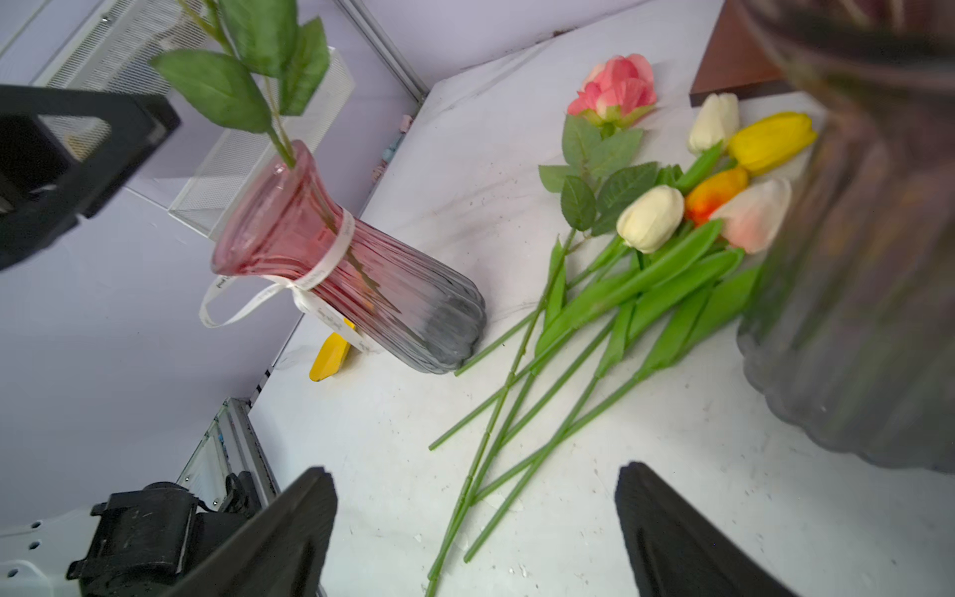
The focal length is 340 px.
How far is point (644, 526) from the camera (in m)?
0.082
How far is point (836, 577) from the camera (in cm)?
15.6
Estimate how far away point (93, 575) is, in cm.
29.2
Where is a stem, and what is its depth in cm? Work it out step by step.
Pixel: (582, 401)
Opposite edges: (466, 562), (599, 378)
Apparent size = sqrt((599 - 466)^2 + (562 - 378)^2) = 227 px
Physical size ≈ 16.6 cm
Depth = focal length * physical size / apparent size = 340 * 16.6 / 227 = 24.9 cm
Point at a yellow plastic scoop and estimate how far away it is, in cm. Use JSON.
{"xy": [333, 353], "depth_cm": 47.9}
